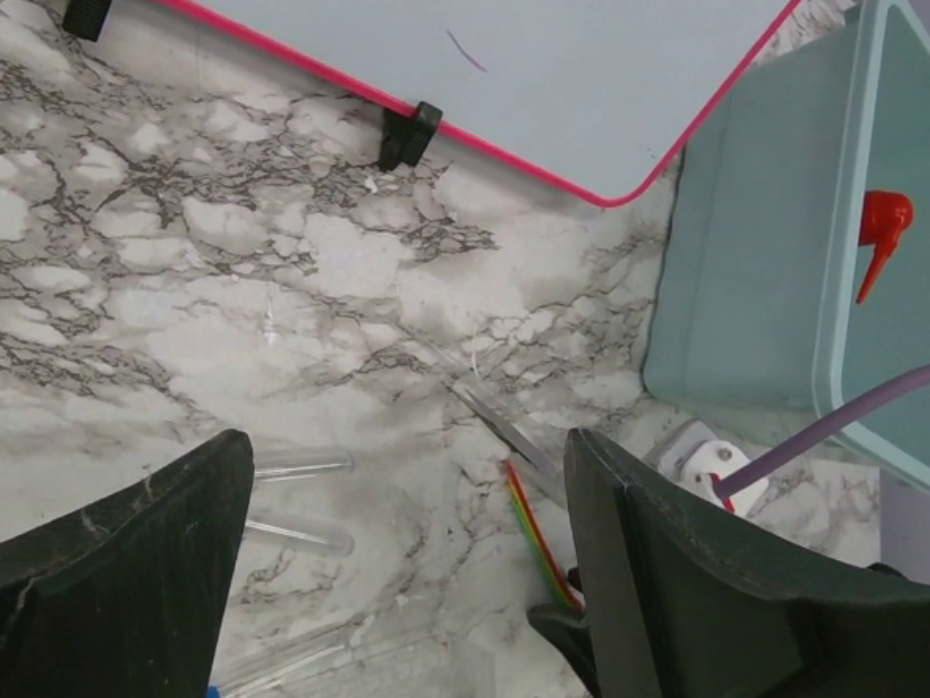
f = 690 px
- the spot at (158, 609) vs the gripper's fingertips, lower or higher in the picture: lower
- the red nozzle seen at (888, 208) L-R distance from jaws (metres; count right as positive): +0.278
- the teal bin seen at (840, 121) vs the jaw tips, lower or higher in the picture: higher
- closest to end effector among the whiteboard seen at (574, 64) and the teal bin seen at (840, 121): whiteboard
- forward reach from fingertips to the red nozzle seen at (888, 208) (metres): 0.251
